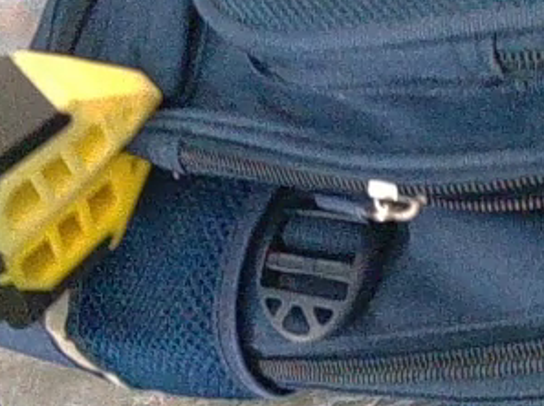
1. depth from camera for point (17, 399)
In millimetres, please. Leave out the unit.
359
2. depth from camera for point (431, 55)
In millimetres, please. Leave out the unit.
138
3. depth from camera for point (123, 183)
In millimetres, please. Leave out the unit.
206
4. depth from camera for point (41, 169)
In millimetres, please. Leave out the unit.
185
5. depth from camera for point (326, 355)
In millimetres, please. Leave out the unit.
186
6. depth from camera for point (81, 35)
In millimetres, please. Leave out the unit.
226
